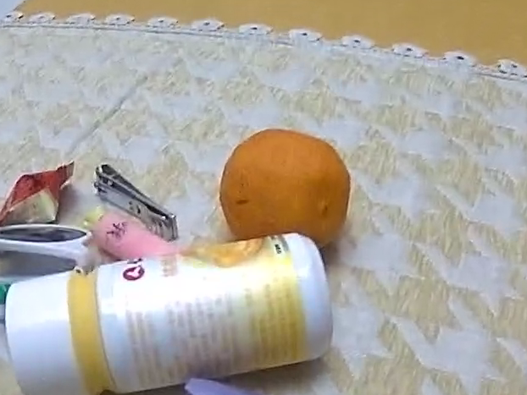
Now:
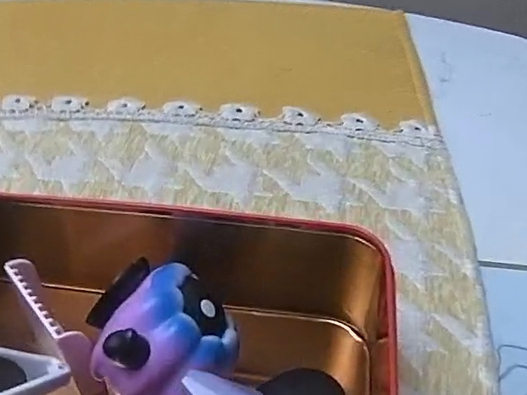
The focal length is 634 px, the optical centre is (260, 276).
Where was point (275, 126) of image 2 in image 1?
out of view
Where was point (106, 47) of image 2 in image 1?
out of view
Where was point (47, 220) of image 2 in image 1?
out of view
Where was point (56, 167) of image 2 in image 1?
out of view
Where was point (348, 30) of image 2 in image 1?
out of view
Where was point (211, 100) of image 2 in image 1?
out of view
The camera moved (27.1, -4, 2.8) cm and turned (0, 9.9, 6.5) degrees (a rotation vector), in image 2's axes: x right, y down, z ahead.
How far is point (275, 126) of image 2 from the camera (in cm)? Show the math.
Match in image 1: out of view, so can't triangulate
Estimated depth ≈ 35.7 cm
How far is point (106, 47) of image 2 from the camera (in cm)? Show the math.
Match in image 1: out of view, so can't triangulate
Estimated depth ≈ 42.2 cm
